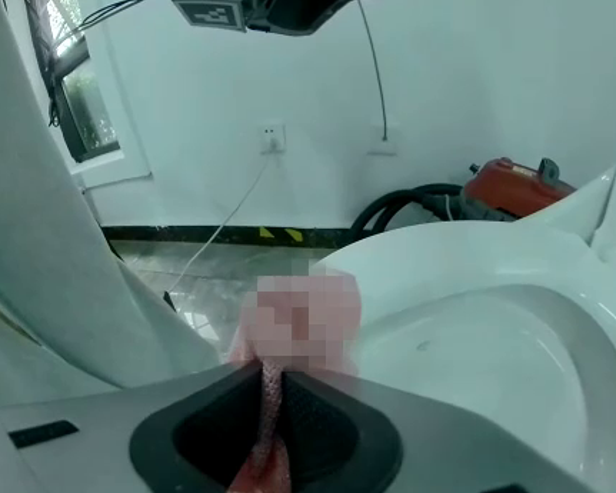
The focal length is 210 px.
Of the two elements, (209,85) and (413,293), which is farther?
(209,85)

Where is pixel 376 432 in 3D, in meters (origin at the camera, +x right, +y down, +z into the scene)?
(0.021, 0.051, 0.049)

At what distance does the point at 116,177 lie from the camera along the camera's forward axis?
72.9 centimetres

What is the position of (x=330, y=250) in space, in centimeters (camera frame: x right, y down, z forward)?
(9.1, 1.7, 85.7)

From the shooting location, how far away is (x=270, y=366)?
92 millimetres

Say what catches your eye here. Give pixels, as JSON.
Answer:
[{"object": "bowl", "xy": [528, 356]}]

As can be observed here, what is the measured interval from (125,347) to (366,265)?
0.960ft

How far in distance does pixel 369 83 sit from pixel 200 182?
0.657 meters

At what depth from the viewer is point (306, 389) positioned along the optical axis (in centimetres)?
7.5

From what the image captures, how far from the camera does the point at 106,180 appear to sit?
0.737 meters

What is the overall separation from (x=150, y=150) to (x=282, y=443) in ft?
3.157

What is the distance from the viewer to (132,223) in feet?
2.910

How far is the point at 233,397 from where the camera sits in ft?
0.223

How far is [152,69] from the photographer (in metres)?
0.495

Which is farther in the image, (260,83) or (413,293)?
(260,83)

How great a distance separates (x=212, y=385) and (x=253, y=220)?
2.624ft

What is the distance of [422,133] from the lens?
1.975 feet

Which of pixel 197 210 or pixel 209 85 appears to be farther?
pixel 197 210
